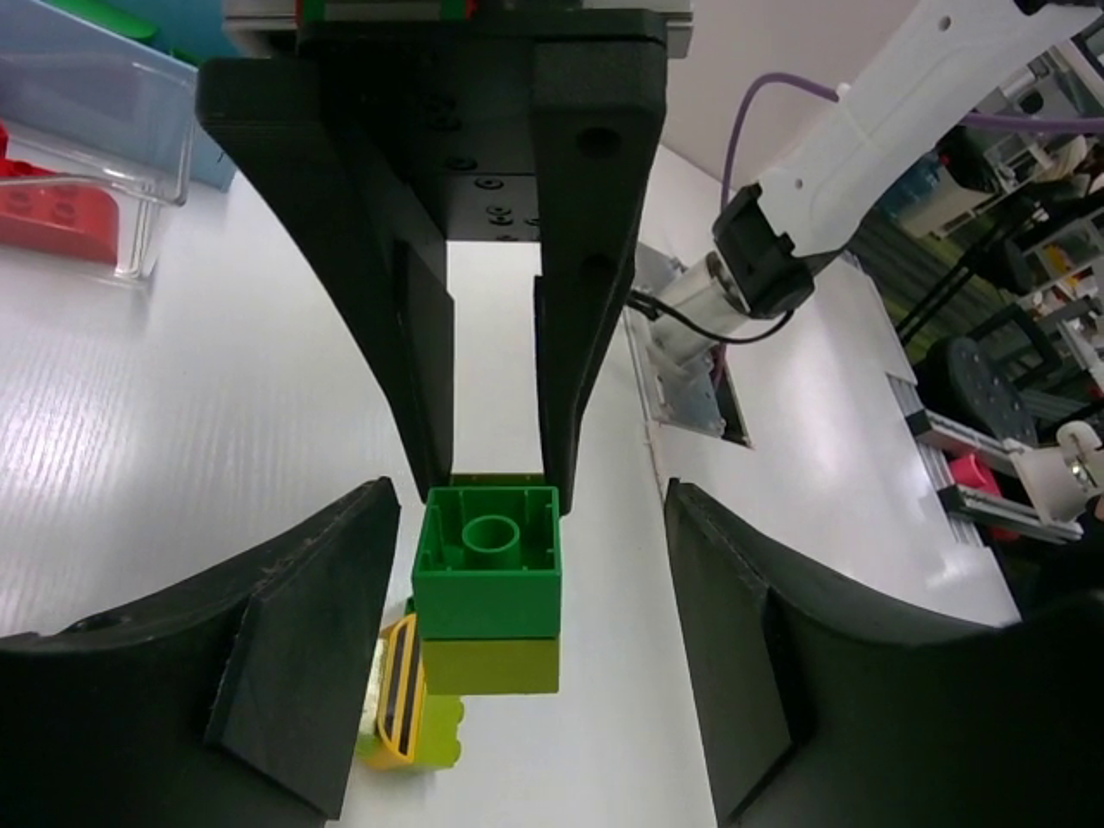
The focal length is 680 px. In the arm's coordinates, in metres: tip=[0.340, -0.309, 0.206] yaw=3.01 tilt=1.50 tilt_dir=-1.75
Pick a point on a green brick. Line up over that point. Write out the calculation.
Green brick: at (489, 573)
Spot straight below the gripper: (491, 526)
Error right in the picture ≈ -0.004 m
Error up in the picture ≈ -0.015 m
Picture right, in the arm's axes = (cos(yaw), sin(yaw)) = (cos(3.01), sin(3.01)) = (-0.991, 0.131)
Picture up, in the arm's axes = (-sin(yaw), cos(yaw)) = (-0.131, -0.991)
Move = error right × picture right + error up × picture up = -0.004 × (-0.991, 0.131) + (-0.015) × (-0.131, -0.991) = (0.006, 0.014) m
Target = tip + move = (0.340, -0.309) + (0.006, 0.014) = (0.346, -0.295) m
Distance to move = √(0.006² + 0.014²) = 0.015 m
Lined up before moving (within 0.02 m)? 0.015 < 0.02, so yes
